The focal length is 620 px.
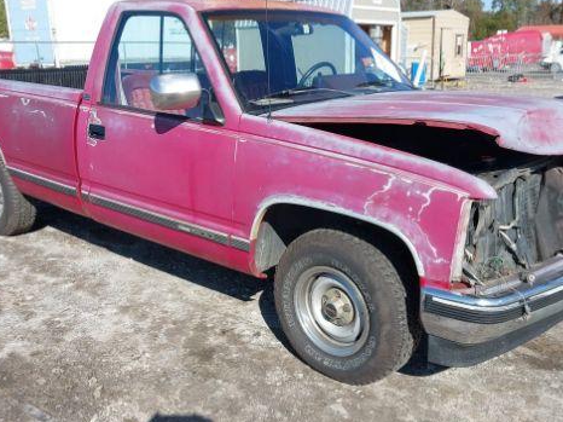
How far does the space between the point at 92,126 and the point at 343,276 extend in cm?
222

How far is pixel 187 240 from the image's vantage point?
398 cm

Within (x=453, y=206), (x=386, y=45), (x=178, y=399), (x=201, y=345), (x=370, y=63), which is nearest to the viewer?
(x=453, y=206)

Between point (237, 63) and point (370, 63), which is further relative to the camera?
point (370, 63)

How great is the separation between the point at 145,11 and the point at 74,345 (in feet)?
7.41

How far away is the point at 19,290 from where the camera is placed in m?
4.83

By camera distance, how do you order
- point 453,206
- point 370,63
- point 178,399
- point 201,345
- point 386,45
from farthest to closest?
point 386,45
point 370,63
point 201,345
point 178,399
point 453,206

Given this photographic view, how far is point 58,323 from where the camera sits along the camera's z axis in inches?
168

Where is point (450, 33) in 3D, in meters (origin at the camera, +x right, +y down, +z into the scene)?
(8.02, -8.45, 29.93)

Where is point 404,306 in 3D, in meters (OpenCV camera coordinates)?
(0.61, 0.47, 3.09)

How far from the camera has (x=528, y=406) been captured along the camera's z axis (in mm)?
3268

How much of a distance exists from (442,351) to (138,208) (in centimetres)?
224

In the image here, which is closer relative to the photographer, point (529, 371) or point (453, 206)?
point (453, 206)

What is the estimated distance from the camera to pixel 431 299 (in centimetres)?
286

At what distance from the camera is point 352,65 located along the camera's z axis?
4563 millimetres

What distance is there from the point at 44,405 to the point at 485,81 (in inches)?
1068

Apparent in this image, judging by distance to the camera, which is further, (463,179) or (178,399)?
(178,399)

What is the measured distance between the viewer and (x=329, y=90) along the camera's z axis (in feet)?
13.6

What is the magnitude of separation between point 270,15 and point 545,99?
1.88 m

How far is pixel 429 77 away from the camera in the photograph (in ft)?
88.0

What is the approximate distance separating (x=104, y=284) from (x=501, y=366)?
3001mm

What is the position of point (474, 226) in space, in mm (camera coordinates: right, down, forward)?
(896, 73, 2908)

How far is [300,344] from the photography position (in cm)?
358
